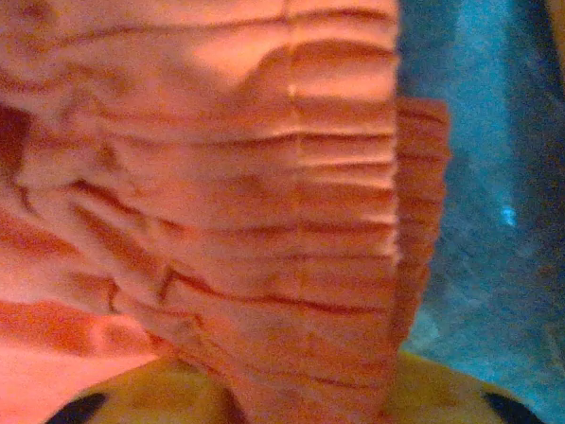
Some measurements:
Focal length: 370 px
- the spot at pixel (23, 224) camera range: 8.0 cm
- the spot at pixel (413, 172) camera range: 6.3 cm
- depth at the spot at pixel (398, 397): 6.4 cm
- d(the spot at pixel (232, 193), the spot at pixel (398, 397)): 4.6 cm
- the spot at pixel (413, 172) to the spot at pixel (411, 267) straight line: 1.7 cm
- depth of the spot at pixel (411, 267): 6.7 cm
